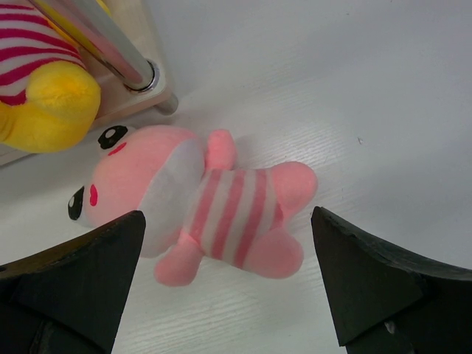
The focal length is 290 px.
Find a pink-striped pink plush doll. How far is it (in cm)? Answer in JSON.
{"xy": [205, 208], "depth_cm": 21.6}
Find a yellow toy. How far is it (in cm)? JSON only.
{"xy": [49, 95], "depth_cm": 15.9}
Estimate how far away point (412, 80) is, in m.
0.279
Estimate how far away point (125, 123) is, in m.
0.302
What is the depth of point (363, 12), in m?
0.289
